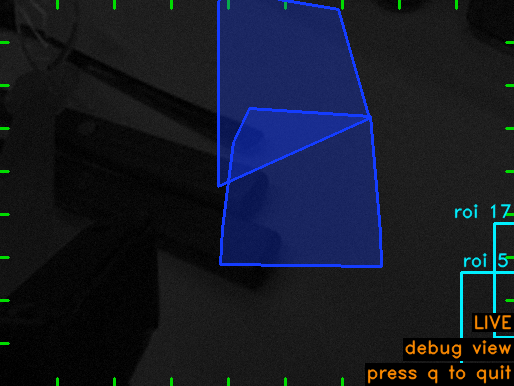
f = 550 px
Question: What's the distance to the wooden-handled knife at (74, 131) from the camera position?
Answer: 17.7 centimetres.

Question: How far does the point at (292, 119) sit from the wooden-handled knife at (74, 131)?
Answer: 7.0 centimetres.

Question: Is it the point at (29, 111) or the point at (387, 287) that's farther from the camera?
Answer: The point at (29, 111).

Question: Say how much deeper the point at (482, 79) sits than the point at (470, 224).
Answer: 3.7 centimetres.

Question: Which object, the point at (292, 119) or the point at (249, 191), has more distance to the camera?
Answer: The point at (292, 119).

